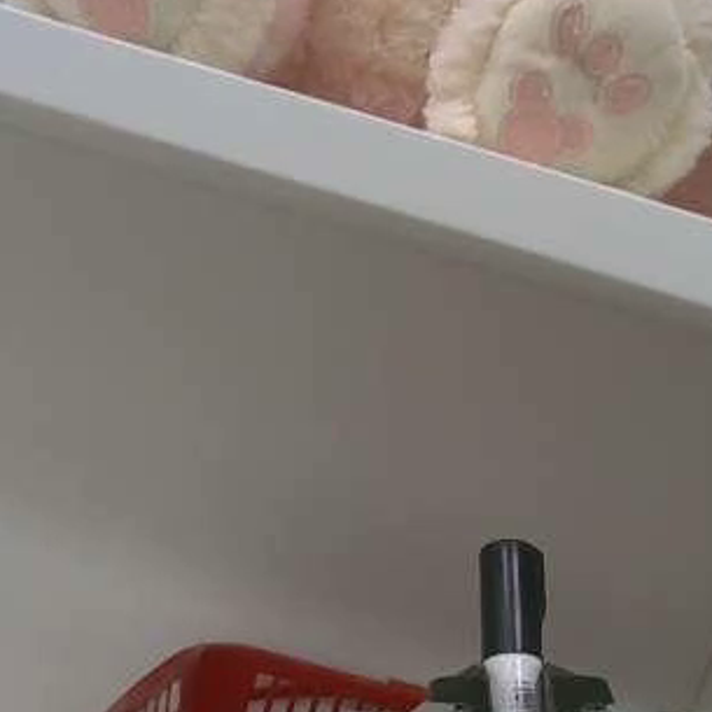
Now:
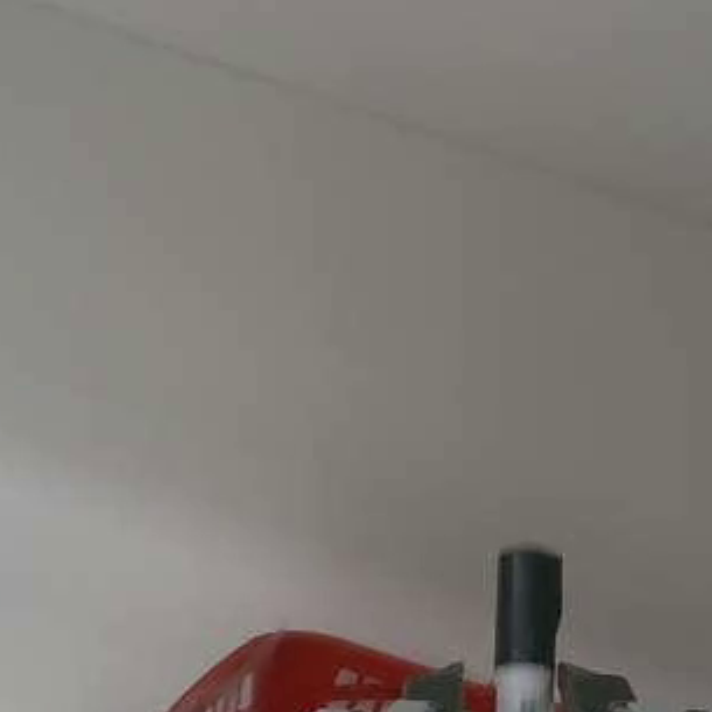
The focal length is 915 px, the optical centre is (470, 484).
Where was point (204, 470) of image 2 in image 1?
[134, 507]
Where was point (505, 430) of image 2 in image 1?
[389, 466]
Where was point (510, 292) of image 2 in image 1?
[387, 350]
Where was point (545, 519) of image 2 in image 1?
[427, 539]
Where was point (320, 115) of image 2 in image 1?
[220, 204]
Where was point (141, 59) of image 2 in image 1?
[63, 159]
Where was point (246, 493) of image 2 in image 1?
[172, 526]
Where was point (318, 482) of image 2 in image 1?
[233, 514]
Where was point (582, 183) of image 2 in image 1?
[443, 257]
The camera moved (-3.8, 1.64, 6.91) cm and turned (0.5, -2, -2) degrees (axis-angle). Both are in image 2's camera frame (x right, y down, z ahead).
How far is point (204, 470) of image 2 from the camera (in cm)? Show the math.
Same point in image 1: (134, 507)
Lens distortion: small
With the camera's turn undone = (134, 507) rotated by (-0.5, 2, 2) degrees = (169, 504)
Disparity in x = 169 - 204 = -35 px
Pixels from centre = 169 - 470 = -301 px
Depth = (focal length × move right - pixels from centre × move ahead) / disparity = (915 × (-3.8) - (-301) × 6.91) / (-35) = (-3477 - (-2079.91)) / (-35) = -1397.09 / (-35) = 39.9 cm
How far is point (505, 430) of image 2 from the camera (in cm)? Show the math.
Same point in image 1: (389, 466)
Lens distortion: small
With the camera's turn undone = (389, 466) rotated by (-0.5, 2, 2) degrees = (422, 472)
Disparity in x = 422 - 505 = -83 px
Pixels from centre = 422 - 470 = -48 px
Depth = (focal length × move right - pixels from centre × move ahead) / disparity = (915 × (-3.8) - (-48) × 6.91) / (-83) = (-3477 - (-331.68)) / (-83) = -3145.32 / (-83) = 37.9 cm
